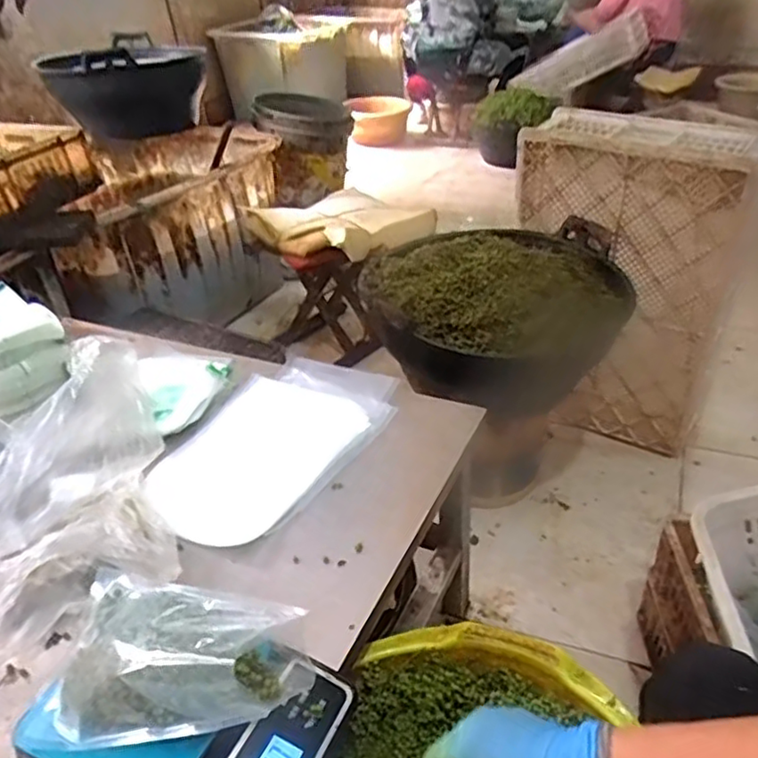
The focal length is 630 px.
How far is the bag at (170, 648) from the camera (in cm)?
46.1
